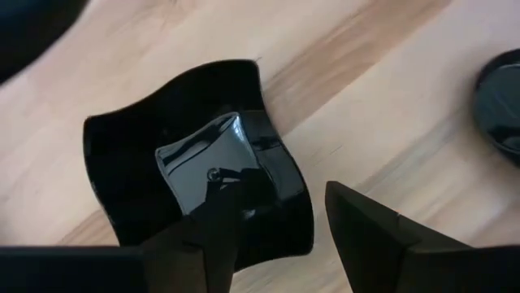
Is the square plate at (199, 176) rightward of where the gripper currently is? no
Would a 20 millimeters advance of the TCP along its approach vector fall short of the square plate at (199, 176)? no
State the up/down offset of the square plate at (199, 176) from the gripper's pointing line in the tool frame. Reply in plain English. Relative to where the jaws point in the wrist view, the square plate at (199, 176) is 5 millimeters up.
